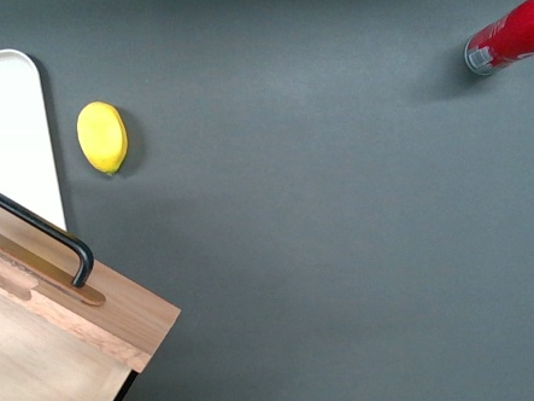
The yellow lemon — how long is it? 0.086 m
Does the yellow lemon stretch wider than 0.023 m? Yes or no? Yes
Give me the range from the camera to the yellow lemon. 0.552 m
